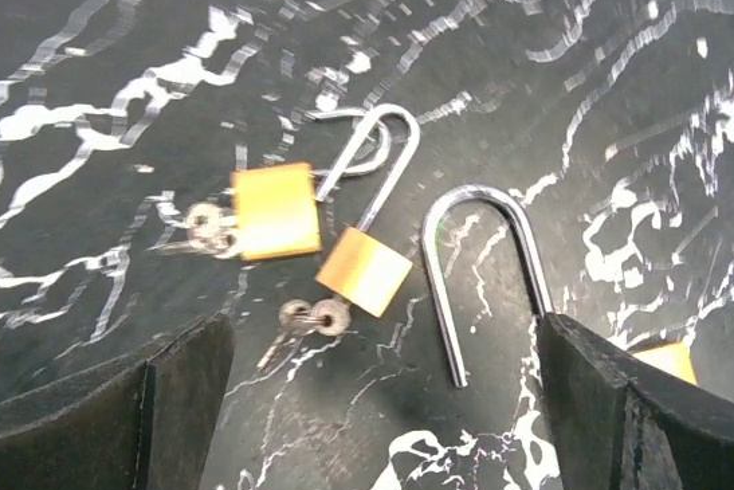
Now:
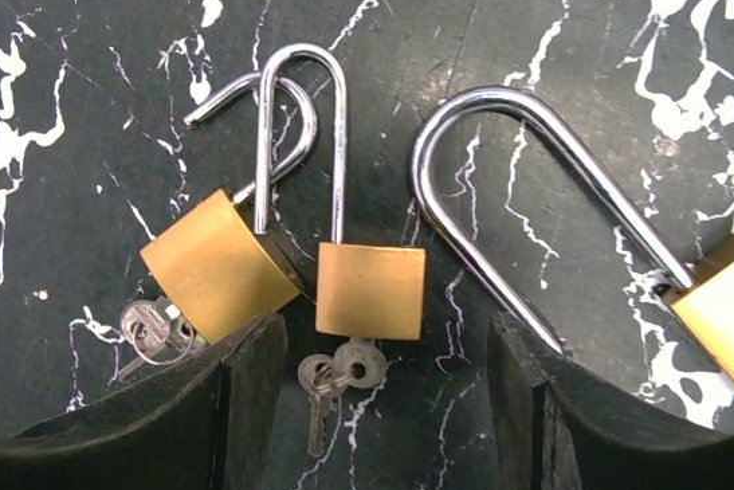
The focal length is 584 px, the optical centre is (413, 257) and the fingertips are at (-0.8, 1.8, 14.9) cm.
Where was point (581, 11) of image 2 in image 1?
[572, 177]
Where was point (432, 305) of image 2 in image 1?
[398, 302]
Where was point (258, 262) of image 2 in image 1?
[305, 216]
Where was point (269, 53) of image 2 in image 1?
[380, 104]
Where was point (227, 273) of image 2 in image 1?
[282, 212]
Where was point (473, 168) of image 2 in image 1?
[465, 234]
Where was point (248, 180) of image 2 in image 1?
[326, 167]
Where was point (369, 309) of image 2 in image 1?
[357, 281]
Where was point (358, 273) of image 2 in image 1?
[363, 256]
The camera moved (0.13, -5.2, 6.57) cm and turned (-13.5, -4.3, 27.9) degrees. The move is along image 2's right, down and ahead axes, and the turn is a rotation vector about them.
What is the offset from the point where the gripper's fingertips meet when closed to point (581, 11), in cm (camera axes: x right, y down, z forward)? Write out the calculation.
Same point in image 1: (572, 177)
Lens distortion: small
With the camera's turn undone = (572, 177) rotated by (13.5, 4.3, -27.9) degrees = (536, -54)
Parallax in y = -54 - 11 = -65 px
Pixels from centre = -54 - 257 = -311 px
Depth = (focal length × move down - pixels from centre × move ahead) / parallax = (584 × (-5.2) - (-311) × 6.57) / (-65) = (-3036.8 - (-2043.27)) / (-65) = -993.53 / (-65) = 15.3 cm
Right of the camera = (x - centre x) × depth / focal length = (581 - 413) × 15.3 / 584 = 4.4 cm
Down from the camera = (y - centre y) × depth / focal length = (11 - 257) × 15.3 / 584 = -6.4 cm
Offset = (right, down, depth) - fingertips = (4.4, -6.4, 15.3) - (-0.8, 1.8, 14.9) = (5.2, -8.2, 0.4) cm
Between the fingers? no
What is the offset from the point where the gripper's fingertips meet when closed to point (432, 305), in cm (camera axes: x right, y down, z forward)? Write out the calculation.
Same point in image 1: (398, 302)
Lens distortion: small
With the camera's turn undone = (398, 302) rotated by (13.5, 4.3, -27.9) degrees = (430, 160)
Parallax in y = 160 - 305 = -145 px
Pixels from centre = 160 - 257 = -97 px
Depth = (focal length × move down - pixels from centre × move ahead) / parallax = (584 × (-5.2) - (-97) × 6.57) / (-145) = (-3036.8 - (-637.29)) / (-145) = -2399.51 / (-145) = 16.5 cm
Right of the camera = (x - centre x) × depth / focal length = (432 - 413) × 16.5 / 584 = 0.5 cm
Down from the camera = (y - centre y) × depth / focal length = (305 - 257) × 16.5 / 584 = 1.4 cm
Offset = (right, down, depth) - fingertips = (0.5, 1.4, 16.5) - (-0.8, 1.8, 14.9) = (1.3, -0.4, 1.6) cm
Between the fingers? maybe
